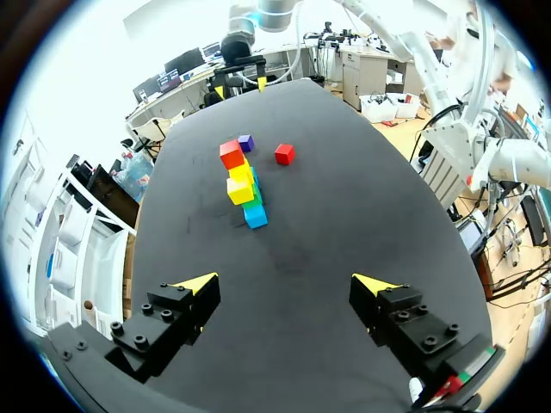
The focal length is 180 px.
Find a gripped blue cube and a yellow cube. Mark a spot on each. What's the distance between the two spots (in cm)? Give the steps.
Gripped blue cube: at (255, 215), depth ≈ 28.6 cm
Yellow cube: at (239, 189), depth ≈ 24.3 cm
Offset in the image plane ≈ 4.0 cm
Depth offset = 28.6 - 24.3 = 4.3 cm
Total distance = √(offset in the image plane² + depth offset²) = √(4.0² + 4.3²) = 5.9 cm
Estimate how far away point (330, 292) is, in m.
0.234
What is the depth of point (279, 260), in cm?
27.4
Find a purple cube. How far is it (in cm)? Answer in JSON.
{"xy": [245, 141], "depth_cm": 40.4}
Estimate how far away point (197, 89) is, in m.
2.276
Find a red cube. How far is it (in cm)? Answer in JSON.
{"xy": [232, 157], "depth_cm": 25.0}
